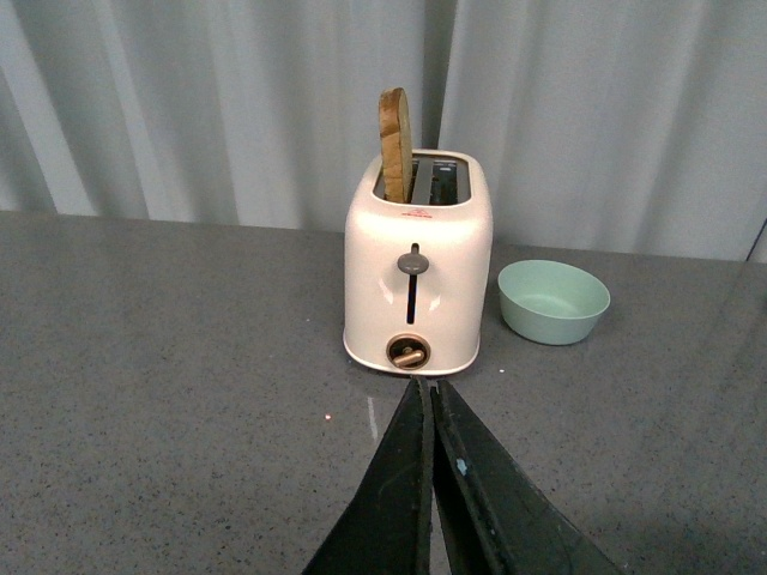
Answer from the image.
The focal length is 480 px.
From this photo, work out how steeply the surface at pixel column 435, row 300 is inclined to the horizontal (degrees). 90°
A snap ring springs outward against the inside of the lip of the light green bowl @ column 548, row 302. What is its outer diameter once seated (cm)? 12cm
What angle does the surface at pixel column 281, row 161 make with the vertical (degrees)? 7°
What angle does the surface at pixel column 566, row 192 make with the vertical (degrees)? 7°
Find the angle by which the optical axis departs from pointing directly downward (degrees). 60°
